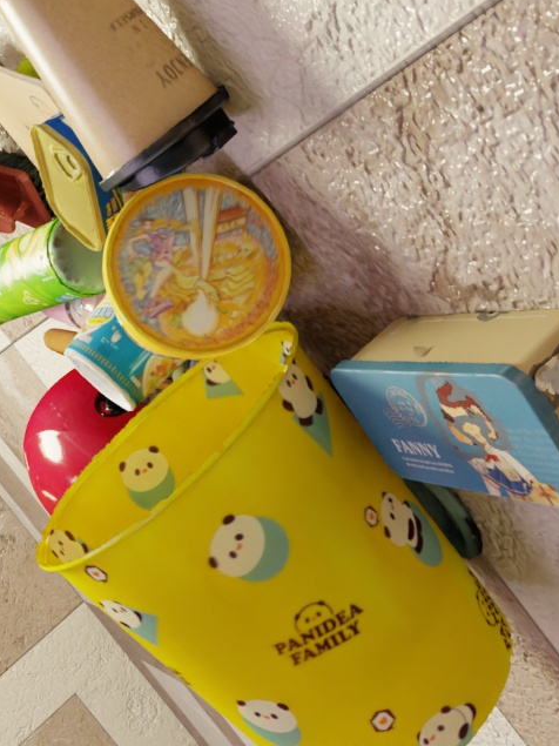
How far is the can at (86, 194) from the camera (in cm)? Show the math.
Edges: (30, 128), (116, 215)
Actual size ≈ 8.2 cm
Size in the image = √((116 - 30)² + (215 - 128)²) = 122 px
Focal length ≈ 1080 px
Depth = focal length · actual size / size in the image = 1080 · 8.2 / 122 = 72.6 cm
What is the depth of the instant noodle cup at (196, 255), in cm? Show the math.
Edges: (101, 267), (292, 265)
Actual size ≈ 12.8 cm
Size in the image = √((292 - 101)² + (267 - 265)²) = 191 px
Depth = focal length · actual size / size in the image = 1080 · 12.8 / 191 = 72.4 cm
